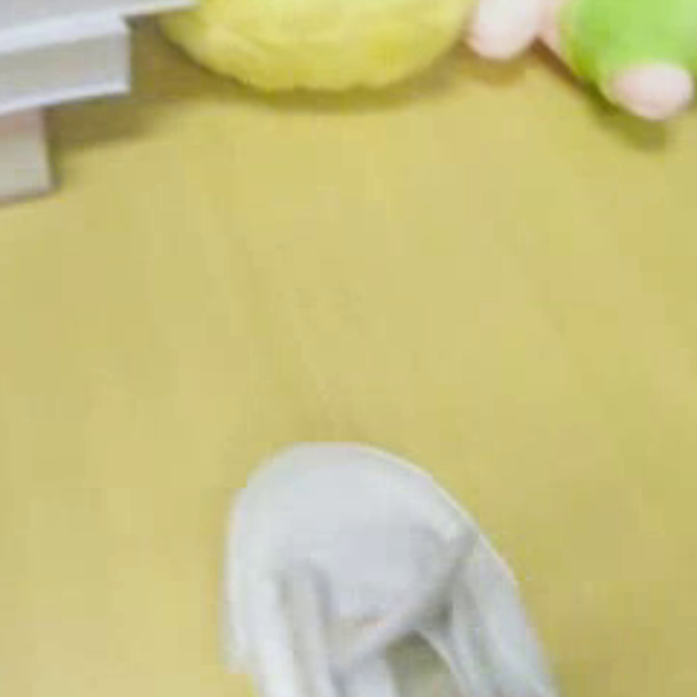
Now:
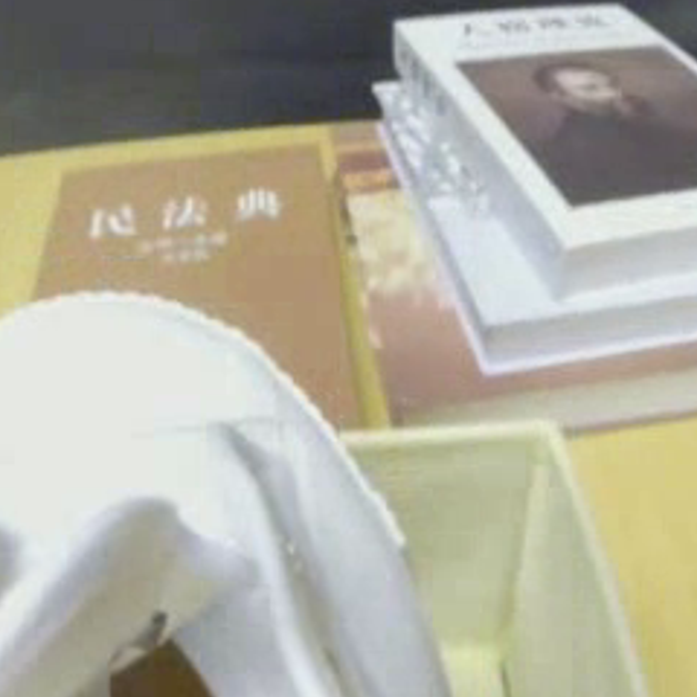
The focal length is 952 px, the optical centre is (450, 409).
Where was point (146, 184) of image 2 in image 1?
out of view
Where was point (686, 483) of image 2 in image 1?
out of view
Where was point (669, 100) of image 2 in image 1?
out of view
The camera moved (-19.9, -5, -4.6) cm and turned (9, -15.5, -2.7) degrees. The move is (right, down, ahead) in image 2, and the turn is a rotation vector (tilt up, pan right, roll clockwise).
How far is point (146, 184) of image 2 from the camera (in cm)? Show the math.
In image 1: out of view, so can't triangulate
Depth: about 53.6 cm
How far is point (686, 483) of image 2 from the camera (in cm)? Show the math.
In image 1: out of view, so can't triangulate
Depth: about 44.4 cm
